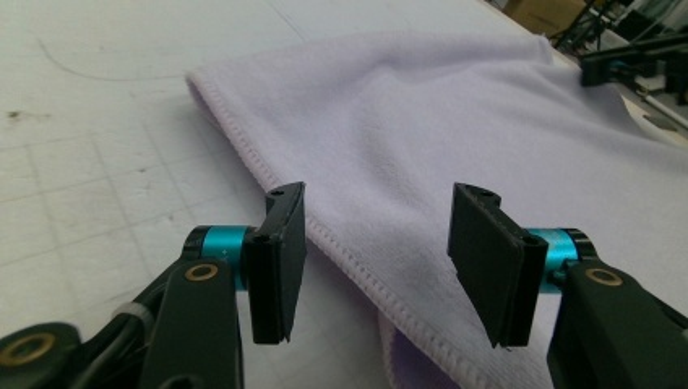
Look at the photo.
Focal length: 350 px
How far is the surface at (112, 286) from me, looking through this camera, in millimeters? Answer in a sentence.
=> In this image, the depth of the surface at (112, 286) is roughly 108 millimeters.
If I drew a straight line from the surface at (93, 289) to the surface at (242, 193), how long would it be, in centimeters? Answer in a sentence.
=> In the real scene, the surface at (93, 289) and the surface at (242, 193) are separated by 5.9 centimeters, point to point.
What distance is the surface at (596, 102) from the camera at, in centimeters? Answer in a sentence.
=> The surface at (596, 102) sits 31.4 centimeters from the camera.
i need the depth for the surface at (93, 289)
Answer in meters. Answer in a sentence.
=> The distance between the lens and the surface at (93, 289) is 0.105 meters.
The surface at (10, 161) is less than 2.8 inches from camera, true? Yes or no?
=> No.
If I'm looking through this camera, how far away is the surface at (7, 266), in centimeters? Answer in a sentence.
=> From the viewpoint of this photo, the surface at (7, 266) is 10.2 centimeters away.
